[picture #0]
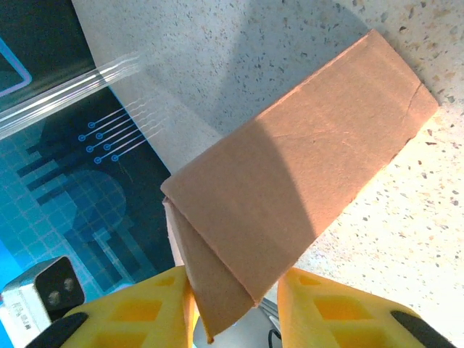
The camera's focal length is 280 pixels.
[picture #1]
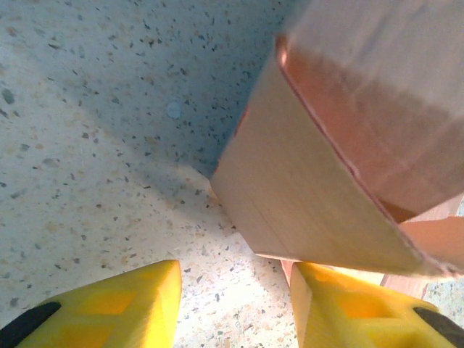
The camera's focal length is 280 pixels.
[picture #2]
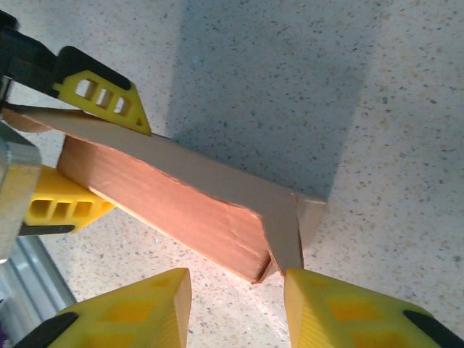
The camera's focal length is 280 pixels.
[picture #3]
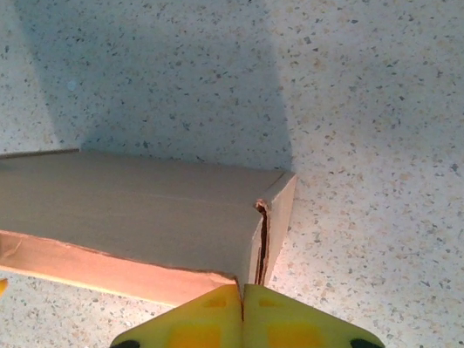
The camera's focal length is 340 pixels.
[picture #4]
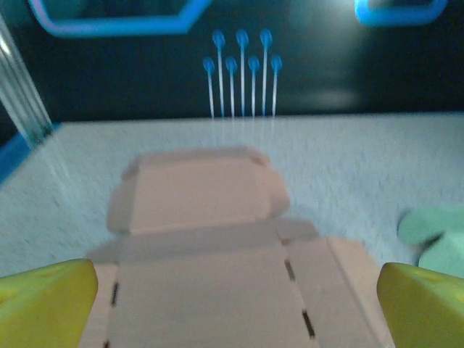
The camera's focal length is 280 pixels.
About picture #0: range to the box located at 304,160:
9.1 centimeters
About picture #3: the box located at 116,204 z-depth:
12.4 centimeters
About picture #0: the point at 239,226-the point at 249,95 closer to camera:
the point at 239,226
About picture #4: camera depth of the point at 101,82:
47.4 centimeters
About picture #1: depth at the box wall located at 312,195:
6.3 centimeters
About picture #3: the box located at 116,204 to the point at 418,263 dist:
17.0 centimeters
